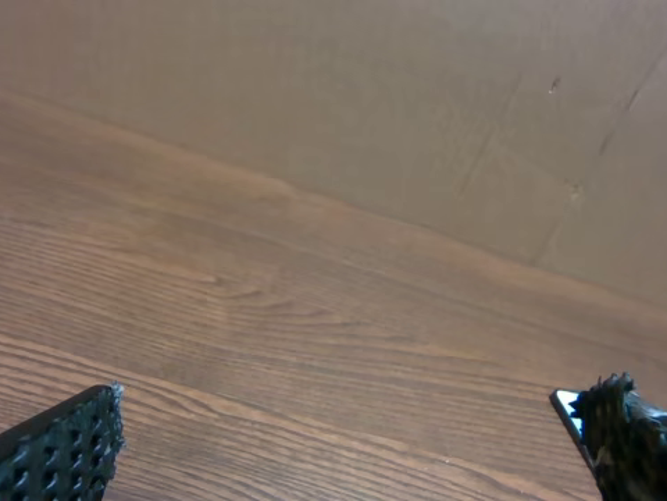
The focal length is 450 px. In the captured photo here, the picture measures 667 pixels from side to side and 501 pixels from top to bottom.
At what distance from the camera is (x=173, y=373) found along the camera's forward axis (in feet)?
0.988

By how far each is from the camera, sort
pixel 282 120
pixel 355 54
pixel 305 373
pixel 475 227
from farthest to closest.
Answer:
1. pixel 475 227
2. pixel 282 120
3. pixel 355 54
4. pixel 305 373

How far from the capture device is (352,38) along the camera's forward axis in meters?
0.534

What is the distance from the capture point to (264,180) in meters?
0.601

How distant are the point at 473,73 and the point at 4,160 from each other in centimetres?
52.0

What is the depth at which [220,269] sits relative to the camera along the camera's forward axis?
1.353 ft

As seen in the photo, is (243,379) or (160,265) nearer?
(243,379)

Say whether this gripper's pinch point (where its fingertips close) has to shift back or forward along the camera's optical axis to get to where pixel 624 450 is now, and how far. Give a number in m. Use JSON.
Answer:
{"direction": "back", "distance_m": 0.017}

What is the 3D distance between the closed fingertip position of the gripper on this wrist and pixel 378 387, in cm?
26.8

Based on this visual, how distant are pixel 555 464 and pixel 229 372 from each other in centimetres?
25.6

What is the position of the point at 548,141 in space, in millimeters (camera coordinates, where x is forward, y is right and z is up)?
(576, 278, 141)

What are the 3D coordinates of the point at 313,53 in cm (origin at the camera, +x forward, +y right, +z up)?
(54.5, -2.4, 23.7)

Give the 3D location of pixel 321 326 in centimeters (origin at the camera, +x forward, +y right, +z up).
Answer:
(39.1, -1.0, -6.5)

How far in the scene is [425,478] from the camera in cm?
29.4

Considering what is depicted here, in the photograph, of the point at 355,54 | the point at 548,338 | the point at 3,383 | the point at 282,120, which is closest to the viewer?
the point at 3,383

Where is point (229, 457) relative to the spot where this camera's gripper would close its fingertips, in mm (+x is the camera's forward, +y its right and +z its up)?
(169, -62, -87)

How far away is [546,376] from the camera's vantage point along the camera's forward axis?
16.97 inches

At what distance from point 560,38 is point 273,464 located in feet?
1.789

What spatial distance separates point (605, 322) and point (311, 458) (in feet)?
1.534

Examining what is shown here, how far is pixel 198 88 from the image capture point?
1.878ft

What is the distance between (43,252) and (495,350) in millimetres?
410

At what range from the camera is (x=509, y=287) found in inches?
22.36

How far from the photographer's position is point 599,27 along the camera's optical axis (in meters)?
0.513

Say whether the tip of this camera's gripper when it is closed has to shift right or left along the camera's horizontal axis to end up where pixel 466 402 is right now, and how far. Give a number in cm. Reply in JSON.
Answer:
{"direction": "right", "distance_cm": 10.8}

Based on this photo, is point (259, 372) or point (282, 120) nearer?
point (259, 372)

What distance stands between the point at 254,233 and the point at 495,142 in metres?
0.333

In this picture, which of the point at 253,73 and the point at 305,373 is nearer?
the point at 305,373
